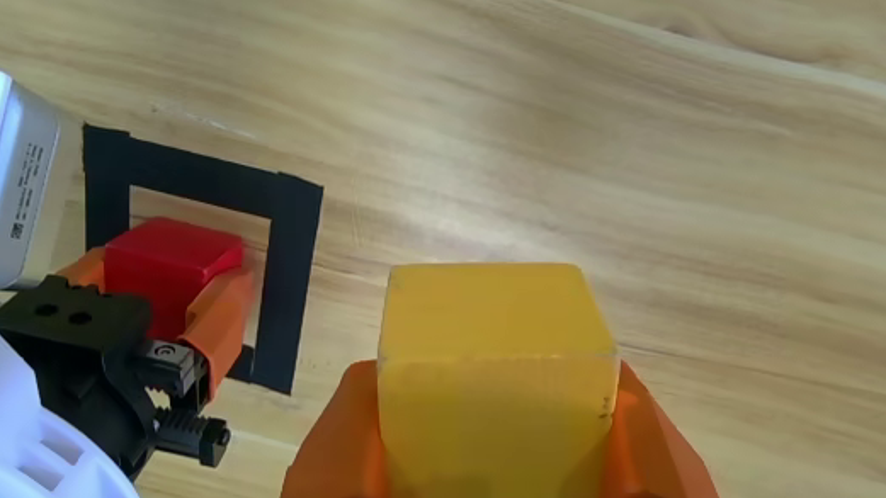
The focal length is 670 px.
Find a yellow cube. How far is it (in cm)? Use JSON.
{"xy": [497, 361], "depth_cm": 11.0}
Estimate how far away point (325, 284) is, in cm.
29.0
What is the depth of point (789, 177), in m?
0.25
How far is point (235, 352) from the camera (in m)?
0.26
